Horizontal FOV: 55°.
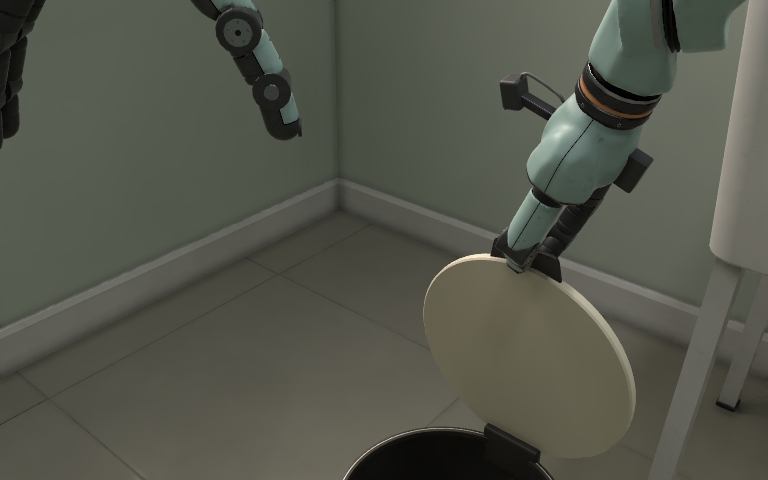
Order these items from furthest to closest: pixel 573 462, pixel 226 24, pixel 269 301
pixel 269 301, pixel 573 462, pixel 226 24

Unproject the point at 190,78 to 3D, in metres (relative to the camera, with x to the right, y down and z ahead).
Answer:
(-0.423, -0.353, 1.610)

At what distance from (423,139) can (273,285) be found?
52.0 centimetres

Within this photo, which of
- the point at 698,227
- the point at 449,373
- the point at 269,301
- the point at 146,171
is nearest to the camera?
the point at 449,373

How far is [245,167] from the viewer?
1820mm

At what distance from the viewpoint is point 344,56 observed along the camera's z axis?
6.303 feet

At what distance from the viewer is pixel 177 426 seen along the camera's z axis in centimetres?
135.7

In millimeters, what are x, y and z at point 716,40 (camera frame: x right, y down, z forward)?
(208, -125, 461)

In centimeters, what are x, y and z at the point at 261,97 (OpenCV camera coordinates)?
(-7.7, -8.9, 46.0)

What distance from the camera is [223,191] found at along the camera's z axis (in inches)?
70.43

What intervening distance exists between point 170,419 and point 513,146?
938 mm

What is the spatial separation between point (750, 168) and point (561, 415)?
336 mm

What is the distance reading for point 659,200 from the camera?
1.506 metres

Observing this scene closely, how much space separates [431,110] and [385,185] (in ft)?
0.929

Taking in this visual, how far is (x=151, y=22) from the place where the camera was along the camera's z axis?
1494mm

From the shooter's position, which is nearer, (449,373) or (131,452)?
(449,373)

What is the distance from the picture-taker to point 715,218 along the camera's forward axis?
2.829 feet

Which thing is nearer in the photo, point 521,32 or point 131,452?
point 131,452

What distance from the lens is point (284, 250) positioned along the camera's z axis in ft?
6.334

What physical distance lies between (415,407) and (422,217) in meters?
0.651

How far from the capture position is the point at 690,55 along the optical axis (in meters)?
1.361

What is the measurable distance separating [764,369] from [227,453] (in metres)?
1.062
